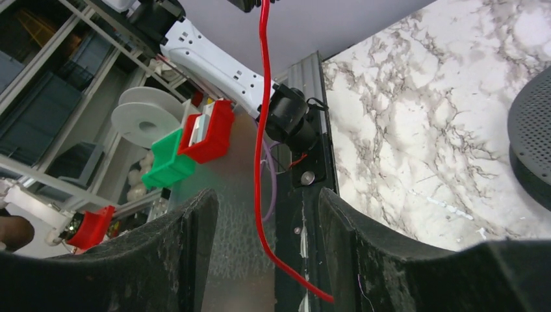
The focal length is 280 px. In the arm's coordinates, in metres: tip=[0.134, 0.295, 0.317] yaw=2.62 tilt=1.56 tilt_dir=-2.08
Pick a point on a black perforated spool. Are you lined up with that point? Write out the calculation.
Black perforated spool: pixel (529, 123)
Where the gripper would land, going straight down: (409, 301)
Offset right in the image ≈ 0.188 m
Offset up in the image ≈ 0.144 m
Image right, in the arm's axes = (cos(yaw), sin(yaw)) = (cos(2.62), sin(2.62)) = (-0.867, 0.498)
Image up, in the arm's axes = (-sin(yaw), cos(yaw)) = (-0.498, -0.867)
Move = offset right * image right + offset up * image up = 0.188 * (-0.867, 0.498) + 0.144 * (-0.498, -0.867) = (-0.235, -0.031) m
Goal = tip + move = (0.134, 0.295) + (-0.235, -0.031) = (-0.101, 0.264) m
Distance to move = sqrt((-0.235)^2 + (-0.031)^2) = 0.237 m
Lined up (within 0.02 m)? 0.237 >= 0.02, so no
